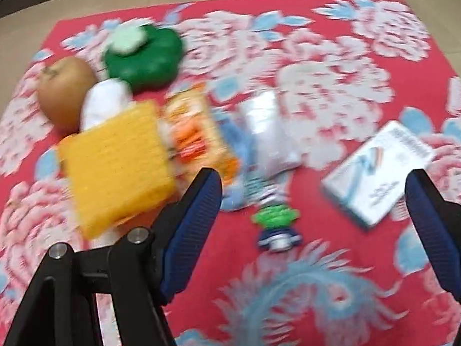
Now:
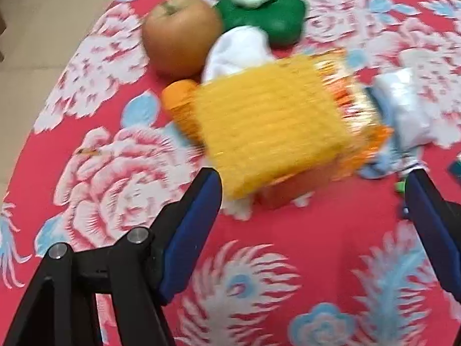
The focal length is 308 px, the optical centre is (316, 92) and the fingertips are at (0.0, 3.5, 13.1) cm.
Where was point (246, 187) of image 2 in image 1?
[94, 229]
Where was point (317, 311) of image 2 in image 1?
[185, 337]
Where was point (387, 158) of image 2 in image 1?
[239, 190]
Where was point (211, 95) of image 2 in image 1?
[73, 151]
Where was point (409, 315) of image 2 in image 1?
[276, 345]
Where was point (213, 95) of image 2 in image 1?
[75, 150]
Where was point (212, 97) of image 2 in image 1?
[73, 152]
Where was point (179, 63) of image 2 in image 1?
[67, 120]
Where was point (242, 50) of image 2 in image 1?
[101, 103]
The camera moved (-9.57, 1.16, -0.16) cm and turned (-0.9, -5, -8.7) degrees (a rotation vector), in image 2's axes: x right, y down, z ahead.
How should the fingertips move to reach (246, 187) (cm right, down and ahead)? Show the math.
In image 1: (94, 229)
Lens distortion: too large to triangulate
Depth: about 14.9 cm
Right of the camera: about -3.6 cm
Down from the camera: about 4.8 cm
From the fingertips = (right, down, depth) - fingertips = (-3.6, 4.8, 14.9) - (0.0, 3.5, 13.1) = (-3.6, 1.3, 1.8) cm
Is that point where the fingertips would close? no
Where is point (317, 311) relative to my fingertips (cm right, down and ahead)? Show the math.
In image 1: (185, 337)
Lens distortion: too large to triangulate
Depth: about 15.0 cm
Right of the camera: about 0.1 cm
Down from the camera: about 13.1 cm
From the fingertips = (right, down, depth) - fingertips = (0.1, 13.1, 15.0) - (0.0, 3.5, 13.1) = (0.1, 9.6, 1.9) cm
Is that point where the fingertips would close? no
